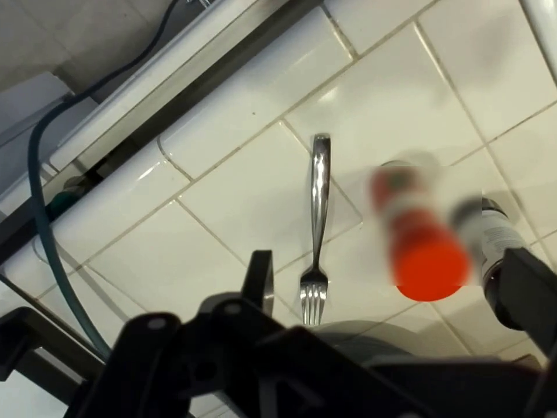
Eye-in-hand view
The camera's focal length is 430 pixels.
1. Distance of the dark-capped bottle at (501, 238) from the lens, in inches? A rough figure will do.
about 11 inches
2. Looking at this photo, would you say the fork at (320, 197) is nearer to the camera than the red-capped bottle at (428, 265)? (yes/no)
no
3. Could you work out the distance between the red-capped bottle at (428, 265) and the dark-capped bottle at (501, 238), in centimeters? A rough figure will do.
about 9 centimeters
